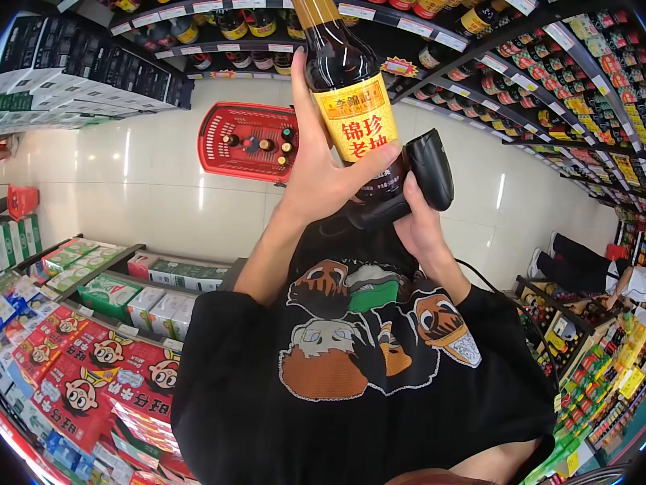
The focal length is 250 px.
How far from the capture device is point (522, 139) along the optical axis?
1051mm

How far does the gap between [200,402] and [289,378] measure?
0.304ft

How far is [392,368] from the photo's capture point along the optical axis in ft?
0.679

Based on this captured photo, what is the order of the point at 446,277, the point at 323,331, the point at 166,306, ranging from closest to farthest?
1. the point at 323,331
2. the point at 446,277
3. the point at 166,306

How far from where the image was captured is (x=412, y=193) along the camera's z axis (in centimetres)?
24.0

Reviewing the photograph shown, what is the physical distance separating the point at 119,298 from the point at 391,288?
3.466 ft

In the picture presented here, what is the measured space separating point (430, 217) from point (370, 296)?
0.123 m

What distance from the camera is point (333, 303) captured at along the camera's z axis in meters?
0.308

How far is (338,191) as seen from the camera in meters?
0.219

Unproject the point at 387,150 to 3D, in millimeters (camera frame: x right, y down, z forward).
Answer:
(57, -81, 202)

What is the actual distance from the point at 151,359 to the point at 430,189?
81.7 centimetres

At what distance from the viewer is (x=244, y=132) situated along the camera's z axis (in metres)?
1.106

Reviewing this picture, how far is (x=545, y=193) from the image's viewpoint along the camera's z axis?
1.335 m

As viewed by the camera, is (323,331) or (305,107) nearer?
(305,107)

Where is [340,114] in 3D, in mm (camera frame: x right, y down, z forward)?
(14, -105, 186)

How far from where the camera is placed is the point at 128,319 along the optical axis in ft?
2.495

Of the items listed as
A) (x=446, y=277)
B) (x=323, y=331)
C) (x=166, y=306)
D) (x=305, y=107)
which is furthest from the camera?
(x=166, y=306)

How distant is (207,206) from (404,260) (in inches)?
139.52

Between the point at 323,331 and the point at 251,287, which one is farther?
the point at 251,287

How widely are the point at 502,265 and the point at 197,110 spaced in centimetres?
234.2

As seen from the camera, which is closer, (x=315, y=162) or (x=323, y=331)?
(x=315, y=162)

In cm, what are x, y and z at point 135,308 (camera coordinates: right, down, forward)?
(-74.2, 26.9, 75.2)

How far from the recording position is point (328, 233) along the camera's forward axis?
17.73 inches
